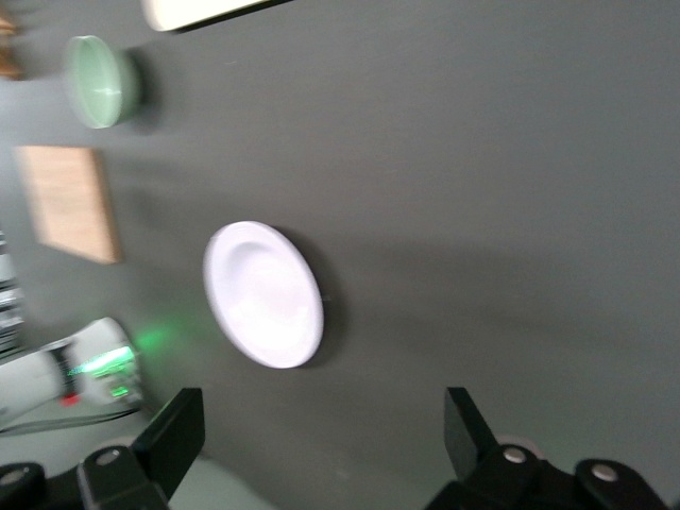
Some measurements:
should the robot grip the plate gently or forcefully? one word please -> gently
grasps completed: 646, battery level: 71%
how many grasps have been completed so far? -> 646 grasps have been completed.
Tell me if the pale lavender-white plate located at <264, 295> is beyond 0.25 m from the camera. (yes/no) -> Yes
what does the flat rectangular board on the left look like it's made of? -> it looks like it's made of light wood.
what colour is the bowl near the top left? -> pale green
